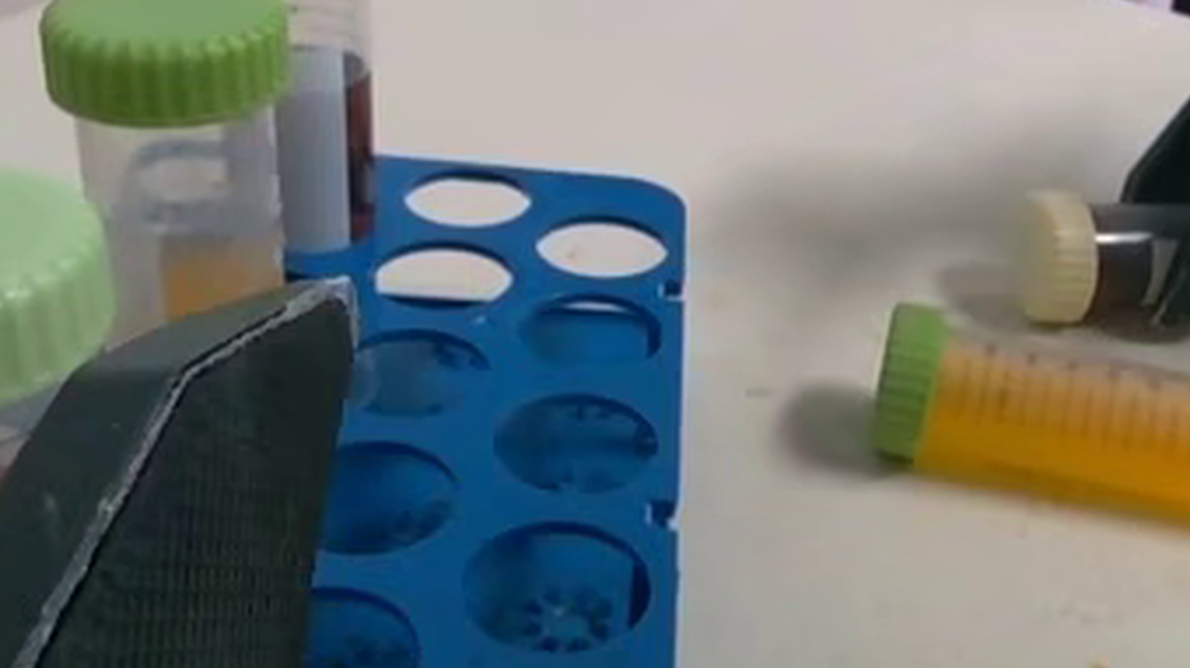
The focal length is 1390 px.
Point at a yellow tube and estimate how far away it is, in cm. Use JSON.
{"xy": [981, 410], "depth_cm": 29.9}
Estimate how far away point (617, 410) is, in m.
0.251
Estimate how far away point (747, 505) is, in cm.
28.7
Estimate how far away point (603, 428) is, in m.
0.256
